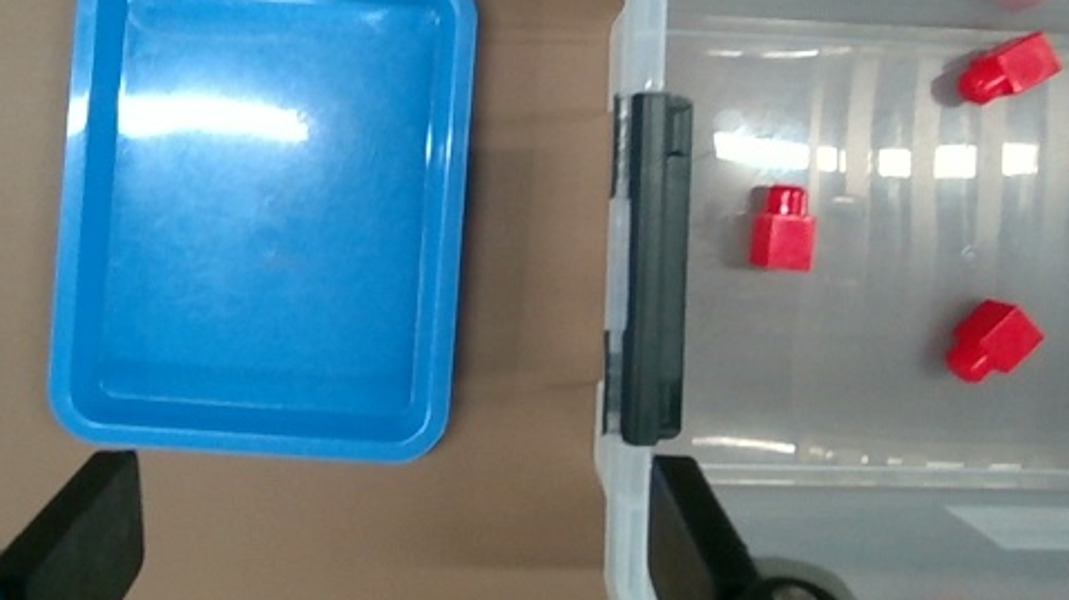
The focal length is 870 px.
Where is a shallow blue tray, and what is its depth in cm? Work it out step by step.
Position in the image: (271, 103)
Endpoints: (62, 188), (461, 216)
Size in the image = √((461 - 62)² + (216 - 188)²) = 400 px
Real size ≈ 26.3 cm
Depth = focal length · real size / size in the image = 870 · 26.3 / 400 = 57.2 cm
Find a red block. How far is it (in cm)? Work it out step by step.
Position in the image: (994, 337)
Endpoints: (958, 375), (1022, 312)
Size in the image = √((1022 - 958)² + (375 - 312)²) = 90 px
Real size ≈ 6.0 cm
Depth = focal length · real size / size in the image = 870 · 6.0 / 90 = 58.0 cm
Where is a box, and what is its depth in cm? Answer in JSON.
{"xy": [815, 30], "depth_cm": 61.1}
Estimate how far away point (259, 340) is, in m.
0.596
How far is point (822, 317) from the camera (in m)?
0.611
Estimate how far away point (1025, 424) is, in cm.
61.5
